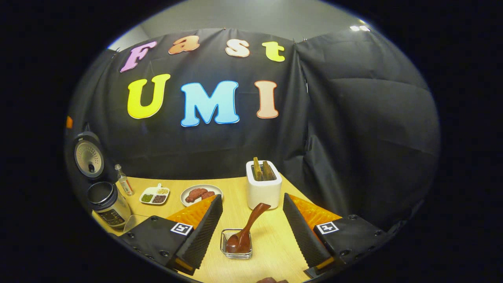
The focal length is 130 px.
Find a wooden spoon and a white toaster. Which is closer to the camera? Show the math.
Wooden spoon: at (245, 233), depth: about 22.4 cm
White toaster: at (263, 184), depth: about 40.2 cm
Comparison: 22.4 < 40.2
Closer to the camera: wooden spoon
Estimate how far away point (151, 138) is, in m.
0.590
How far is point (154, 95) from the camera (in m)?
0.539
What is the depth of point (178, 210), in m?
0.393
